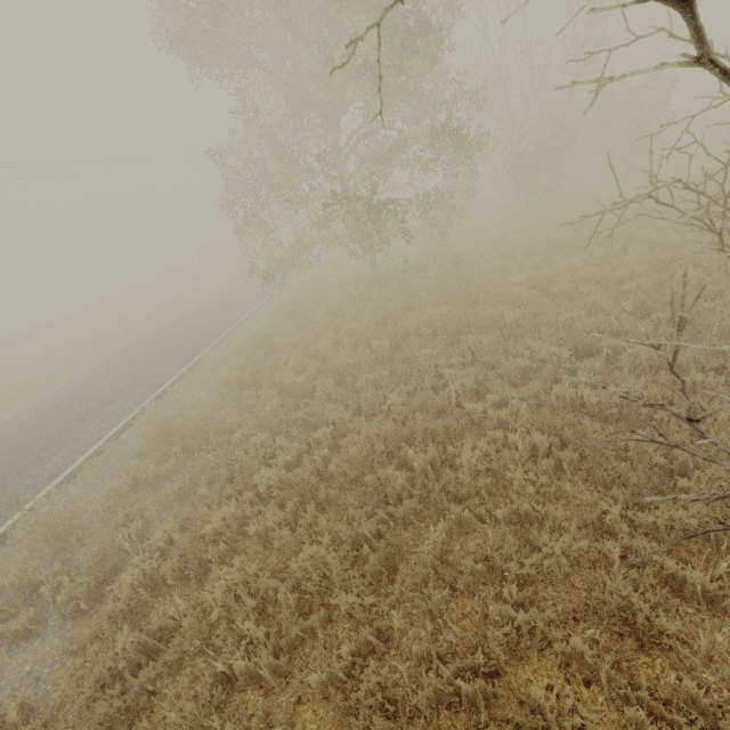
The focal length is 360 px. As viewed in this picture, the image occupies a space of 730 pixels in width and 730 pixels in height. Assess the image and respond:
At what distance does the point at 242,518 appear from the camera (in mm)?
5648

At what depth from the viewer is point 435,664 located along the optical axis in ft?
10.6

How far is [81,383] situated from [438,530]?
1591cm

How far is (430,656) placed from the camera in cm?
345

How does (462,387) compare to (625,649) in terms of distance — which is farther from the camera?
(462,387)

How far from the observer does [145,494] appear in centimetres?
697

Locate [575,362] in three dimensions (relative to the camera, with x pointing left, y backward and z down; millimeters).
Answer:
(-3680, -6383, -50)

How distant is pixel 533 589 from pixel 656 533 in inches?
55.1

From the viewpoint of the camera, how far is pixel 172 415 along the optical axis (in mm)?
9320

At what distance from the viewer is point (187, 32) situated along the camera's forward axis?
39.3ft

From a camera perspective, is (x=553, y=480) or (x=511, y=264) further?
(x=511, y=264)

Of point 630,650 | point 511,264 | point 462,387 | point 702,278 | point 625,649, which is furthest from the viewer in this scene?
point 511,264

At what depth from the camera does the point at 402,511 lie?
4.74m

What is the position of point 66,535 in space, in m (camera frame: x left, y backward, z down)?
(5.07, -6.21, 2.90)

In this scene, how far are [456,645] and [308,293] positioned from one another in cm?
1631

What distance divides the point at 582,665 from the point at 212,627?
3784mm

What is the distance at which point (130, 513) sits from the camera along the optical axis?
6.36 meters

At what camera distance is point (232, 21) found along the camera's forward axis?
34.6ft

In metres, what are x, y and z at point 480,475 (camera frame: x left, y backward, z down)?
(-1.59, -5.03, 1.52)

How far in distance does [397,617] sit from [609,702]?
1.90 m

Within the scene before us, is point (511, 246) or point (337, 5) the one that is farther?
point (511, 246)

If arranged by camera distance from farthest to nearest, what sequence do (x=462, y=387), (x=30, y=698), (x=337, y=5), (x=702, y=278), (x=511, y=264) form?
(x=511, y=264) → (x=337, y=5) → (x=702, y=278) → (x=462, y=387) → (x=30, y=698)
